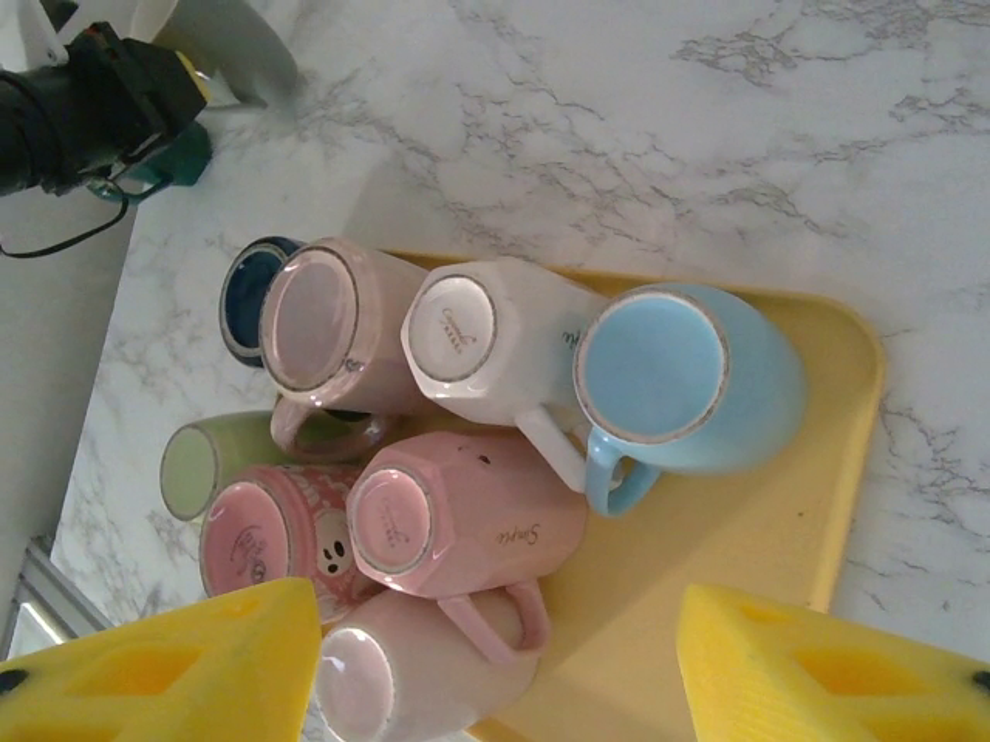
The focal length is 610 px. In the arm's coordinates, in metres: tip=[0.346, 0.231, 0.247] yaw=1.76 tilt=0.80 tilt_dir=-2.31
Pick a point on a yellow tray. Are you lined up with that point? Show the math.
Yellow tray: pixel (743, 527)
Going straight down, the gripper lands at: (754, 528)
Error right in the picture ≈ -0.005 m
Error up in the picture ≈ 0.000 m
Picture right, in the arm's axes = (cos(yaw), sin(yaw)) = (cos(1.76), sin(1.76)) = (-0.188, 0.982)
Picture up, in the arm's axes = (-sin(yaw), cos(yaw)) = (-0.982, -0.188)
Move = error right · picture right + error up · picture up = -0.005 · (-0.188, 0.982) + 0.000 · (-0.982, -0.188) = (0.001, -0.005) m
Goal = tip + move = (0.346, 0.231) + (0.001, -0.005) = (0.347, 0.226) m
Length of the move = √(0.001² + (-0.005)²) = 0.005 m
Lined up (within 0.02 m)? 0.005 < 0.02, so yes
